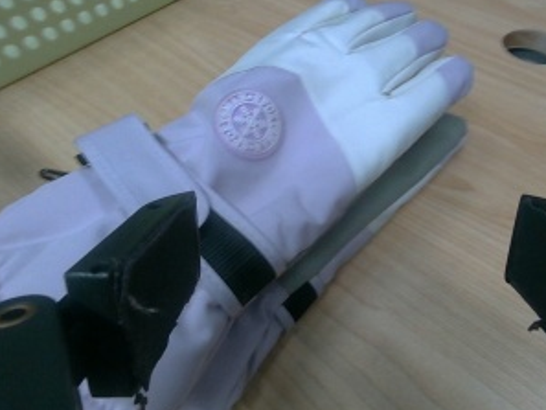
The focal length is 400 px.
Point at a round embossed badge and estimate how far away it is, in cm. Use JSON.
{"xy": [250, 124], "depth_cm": 16.2}
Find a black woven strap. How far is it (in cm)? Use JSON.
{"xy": [230, 254], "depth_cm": 13.6}
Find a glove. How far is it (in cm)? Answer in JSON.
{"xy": [293, 153], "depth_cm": 16.6}
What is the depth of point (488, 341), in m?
0.180
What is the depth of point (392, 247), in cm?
21.0
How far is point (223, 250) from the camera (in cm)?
13.6
